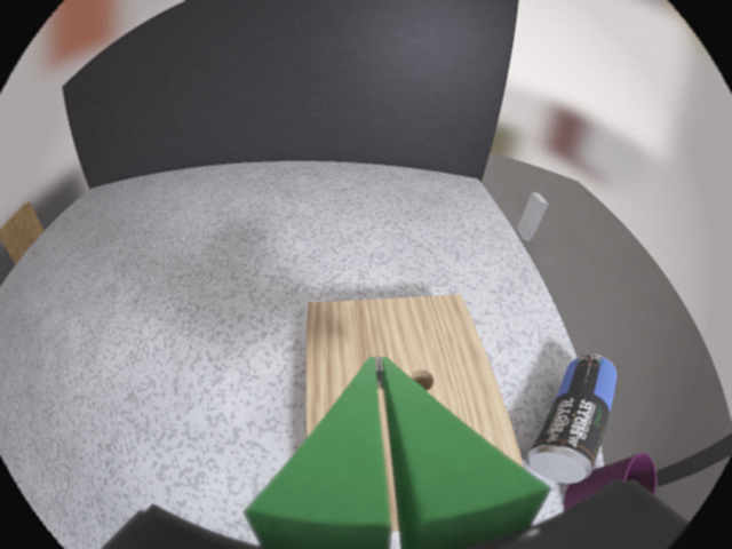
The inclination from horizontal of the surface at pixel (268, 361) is 0 degrees.
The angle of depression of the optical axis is 45 degrees.
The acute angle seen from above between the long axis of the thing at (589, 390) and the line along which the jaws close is 42 degrees.
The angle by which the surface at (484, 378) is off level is 0 degrees.
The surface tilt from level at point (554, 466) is 90 degrees.
